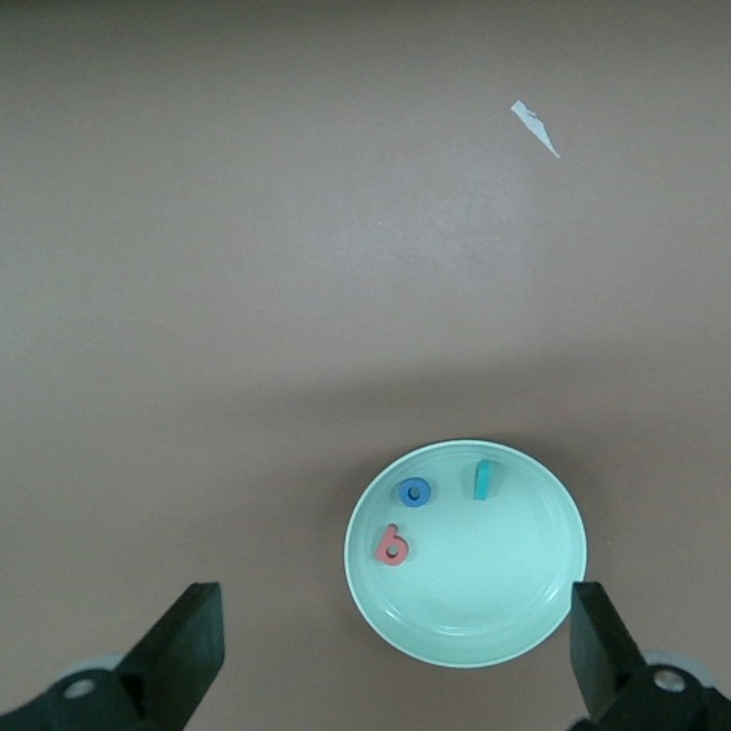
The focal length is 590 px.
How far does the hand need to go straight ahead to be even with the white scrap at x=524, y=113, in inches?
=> Still 12.4 inches.
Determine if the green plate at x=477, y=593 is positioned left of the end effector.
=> no
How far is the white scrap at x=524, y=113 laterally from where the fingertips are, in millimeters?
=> 79 millimeters right, approximately.
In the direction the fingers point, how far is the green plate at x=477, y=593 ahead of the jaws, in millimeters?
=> 329 millimeters forward.
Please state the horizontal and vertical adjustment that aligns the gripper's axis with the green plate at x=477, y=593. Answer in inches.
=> Move 1.8 inches right and 6.2 inches down.
